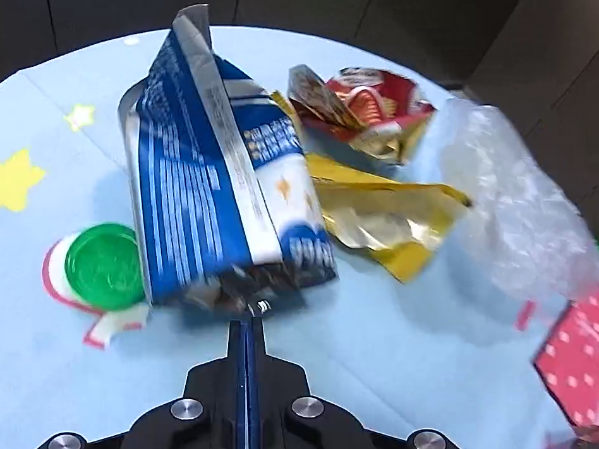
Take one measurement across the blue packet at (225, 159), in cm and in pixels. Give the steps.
True size ≈ 6.4 cm
Endpoints: (130, 179), (300, 145)
Apparent size = √((300 − 130)² + (179 − 145)²) = 173 px
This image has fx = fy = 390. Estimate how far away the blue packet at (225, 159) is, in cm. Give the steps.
Distance = focal length × true size / apparent size = 390 × 6.4 / 173 = 14.4 cm
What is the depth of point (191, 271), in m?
0.126
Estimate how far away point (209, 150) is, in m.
0.136
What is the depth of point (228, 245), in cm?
12.7
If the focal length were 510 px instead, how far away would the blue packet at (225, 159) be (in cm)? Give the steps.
Distance = focal length × true size / apparent size = 510 × 6.4 / 173 = 18.9 cm
